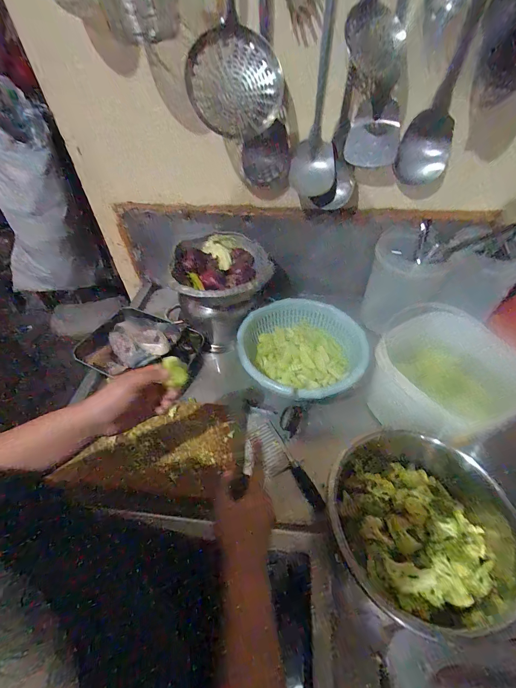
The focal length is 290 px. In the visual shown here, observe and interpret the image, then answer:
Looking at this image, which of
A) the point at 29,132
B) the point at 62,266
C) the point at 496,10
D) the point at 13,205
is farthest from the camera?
the point at 62,266

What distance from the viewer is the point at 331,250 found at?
0.796 metres

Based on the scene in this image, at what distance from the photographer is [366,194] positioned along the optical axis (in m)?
0.665

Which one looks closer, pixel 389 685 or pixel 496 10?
pixel 389 685

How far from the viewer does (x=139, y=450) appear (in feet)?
1.766

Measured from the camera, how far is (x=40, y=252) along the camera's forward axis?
1385 millimetres

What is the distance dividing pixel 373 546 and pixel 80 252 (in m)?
1.608

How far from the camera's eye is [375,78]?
0.532 m

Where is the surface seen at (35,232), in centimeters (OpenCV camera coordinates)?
(-98.2, -49.4, 129.9)

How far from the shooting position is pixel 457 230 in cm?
66.1

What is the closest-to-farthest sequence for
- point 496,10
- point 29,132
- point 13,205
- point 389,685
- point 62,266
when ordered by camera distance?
point 389,685 → point 496,10 → point 29,132 → point 13,205 → point 62,266

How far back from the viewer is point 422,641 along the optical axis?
0.392 metres

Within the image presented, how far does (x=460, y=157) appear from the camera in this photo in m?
0.619

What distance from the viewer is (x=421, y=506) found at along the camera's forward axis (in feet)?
1.508

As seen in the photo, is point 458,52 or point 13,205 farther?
point 13,205

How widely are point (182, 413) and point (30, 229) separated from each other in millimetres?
1244

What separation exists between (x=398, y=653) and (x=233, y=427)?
389 mm

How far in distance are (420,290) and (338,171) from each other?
0.312 m

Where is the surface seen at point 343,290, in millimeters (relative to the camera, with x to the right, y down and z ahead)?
(255, -158, 878)

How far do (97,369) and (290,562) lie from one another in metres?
0.549

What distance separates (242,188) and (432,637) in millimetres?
858

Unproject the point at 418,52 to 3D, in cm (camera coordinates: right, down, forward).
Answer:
(27.8, -50.3, 50.8)

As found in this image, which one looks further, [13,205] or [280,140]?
[13,205]
